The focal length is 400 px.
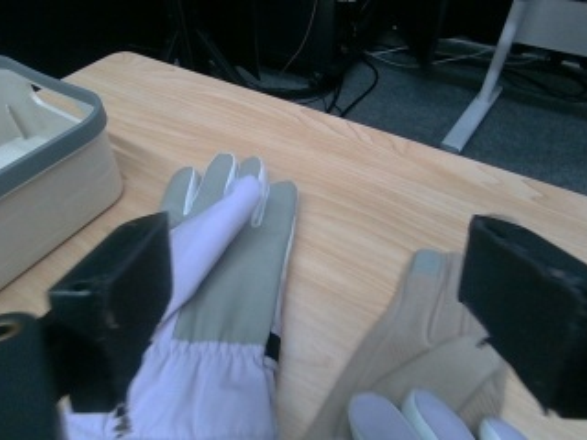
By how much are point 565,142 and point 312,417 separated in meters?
1.55

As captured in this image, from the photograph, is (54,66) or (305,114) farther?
(54,66)

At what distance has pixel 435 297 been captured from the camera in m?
0.27

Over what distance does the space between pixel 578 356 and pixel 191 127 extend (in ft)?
1.37

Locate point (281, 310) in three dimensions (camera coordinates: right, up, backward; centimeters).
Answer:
(-0.9, -6.3, -27.6)

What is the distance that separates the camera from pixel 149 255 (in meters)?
0.08

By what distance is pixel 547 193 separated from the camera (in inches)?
14.08

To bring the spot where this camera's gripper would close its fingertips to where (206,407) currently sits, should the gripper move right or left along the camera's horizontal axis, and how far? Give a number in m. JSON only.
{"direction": "left", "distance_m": 0.049}

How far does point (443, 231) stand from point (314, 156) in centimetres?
14.0

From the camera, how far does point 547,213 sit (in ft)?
1.12

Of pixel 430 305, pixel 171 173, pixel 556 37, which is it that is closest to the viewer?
pixel 430 305

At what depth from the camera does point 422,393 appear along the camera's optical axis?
0.712 feet

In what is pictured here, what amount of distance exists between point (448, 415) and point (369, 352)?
0.06 meters

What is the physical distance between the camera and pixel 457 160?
0.39 metres

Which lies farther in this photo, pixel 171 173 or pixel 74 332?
pixel 171 173

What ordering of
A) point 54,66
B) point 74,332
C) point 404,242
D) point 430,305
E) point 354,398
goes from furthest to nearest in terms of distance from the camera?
point 54,66 → point 404,242 → point 430,305 → point 354,398 → point 74,332

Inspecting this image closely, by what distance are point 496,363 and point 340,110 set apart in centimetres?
143.3

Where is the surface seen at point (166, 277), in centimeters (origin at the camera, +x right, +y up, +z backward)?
(-2.9, -1.3, -8.9)

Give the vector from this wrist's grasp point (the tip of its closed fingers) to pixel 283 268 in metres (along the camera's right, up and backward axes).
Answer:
(-0.011, -0.027, -0.166)

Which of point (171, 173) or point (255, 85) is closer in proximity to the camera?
point (171, 173)

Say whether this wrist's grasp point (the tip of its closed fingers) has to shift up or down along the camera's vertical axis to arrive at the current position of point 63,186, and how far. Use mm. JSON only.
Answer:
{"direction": "up", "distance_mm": 32}

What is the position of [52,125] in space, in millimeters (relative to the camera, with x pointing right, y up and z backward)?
(-239, 94, -382)

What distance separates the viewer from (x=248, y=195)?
0.28 metres

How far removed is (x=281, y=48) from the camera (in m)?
1.51

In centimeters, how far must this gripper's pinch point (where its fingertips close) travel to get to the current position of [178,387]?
14.3

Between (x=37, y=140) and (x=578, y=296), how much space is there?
1.572 feet

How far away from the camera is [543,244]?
7.9 cm
